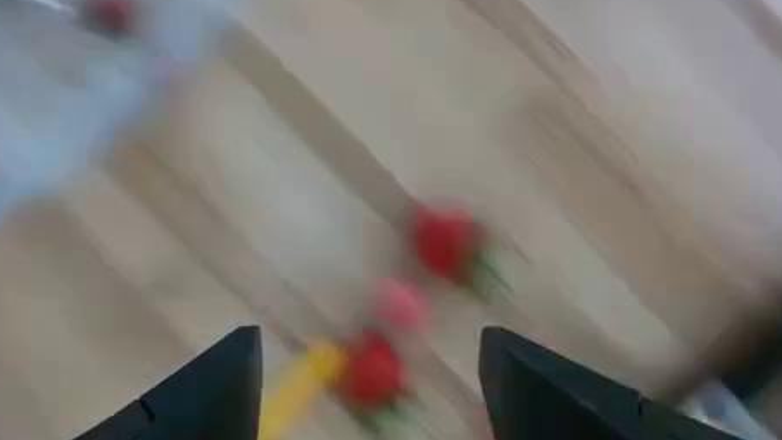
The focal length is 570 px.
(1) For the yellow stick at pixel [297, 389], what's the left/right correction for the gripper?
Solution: 2.9 centimeters to the left
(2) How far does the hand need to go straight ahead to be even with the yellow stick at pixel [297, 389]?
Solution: ~14.3 centimeters
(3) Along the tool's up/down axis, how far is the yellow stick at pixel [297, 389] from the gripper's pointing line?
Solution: 10.4 centimeters down
